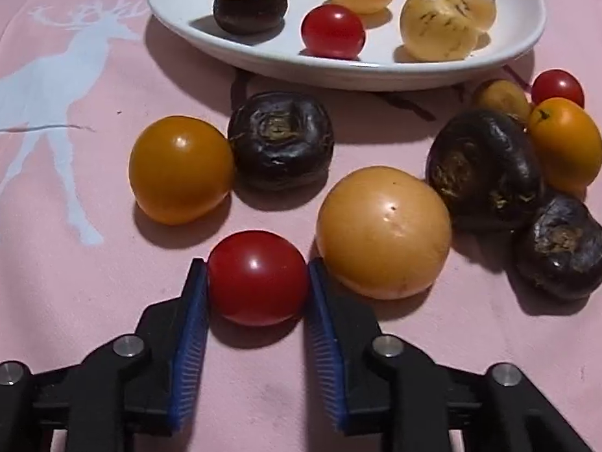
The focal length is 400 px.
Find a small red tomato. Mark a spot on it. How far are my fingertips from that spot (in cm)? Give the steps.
Where the fingertips would meet: at (255, 277), depth ≈ 13.1 cm
Small red tomato: at (257, 278), depth ≈ 10.5 cm
Ahead = object depth - fingertip depth = 10.5 - 13.1 = -2.6 cm
Right of the fingertips ≈ 0.1 cm
Down from the fingertips ≈ -0.6 cm
Straight-line distance = √(ahead² + right² + down²) = √((-2.6)² + 0.1² + (-0.6)²) = 2.7 cm
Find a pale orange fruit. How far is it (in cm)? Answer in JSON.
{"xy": [384, 233], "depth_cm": 10.5}
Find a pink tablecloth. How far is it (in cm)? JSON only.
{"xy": [3, 265], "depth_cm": 13.6}
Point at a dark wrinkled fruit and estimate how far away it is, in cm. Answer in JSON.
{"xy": [280, 140], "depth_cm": 14.5}
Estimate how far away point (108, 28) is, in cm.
24.9
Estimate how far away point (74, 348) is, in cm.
11.1
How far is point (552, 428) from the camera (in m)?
0.046
